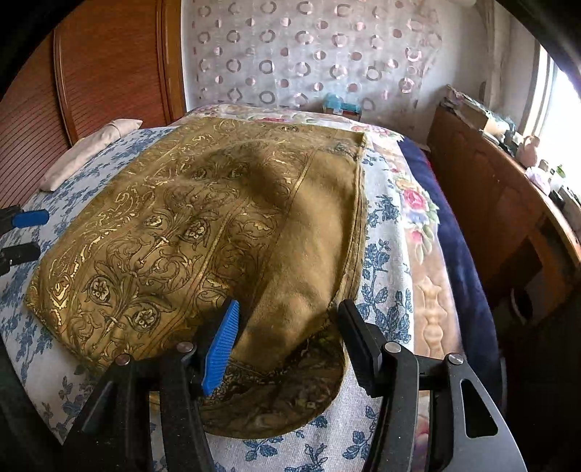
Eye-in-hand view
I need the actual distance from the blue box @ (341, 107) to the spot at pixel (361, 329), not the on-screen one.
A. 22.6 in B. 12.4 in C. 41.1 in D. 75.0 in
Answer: D
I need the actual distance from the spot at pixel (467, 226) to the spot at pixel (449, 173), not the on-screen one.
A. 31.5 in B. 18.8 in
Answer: B
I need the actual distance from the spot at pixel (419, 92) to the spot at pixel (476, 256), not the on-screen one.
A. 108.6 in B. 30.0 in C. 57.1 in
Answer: C
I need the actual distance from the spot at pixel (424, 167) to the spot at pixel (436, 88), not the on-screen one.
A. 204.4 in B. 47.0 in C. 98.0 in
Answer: B
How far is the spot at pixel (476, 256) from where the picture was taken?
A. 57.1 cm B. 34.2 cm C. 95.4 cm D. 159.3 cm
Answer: C
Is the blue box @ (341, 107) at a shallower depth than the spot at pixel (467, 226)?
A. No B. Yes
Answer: A
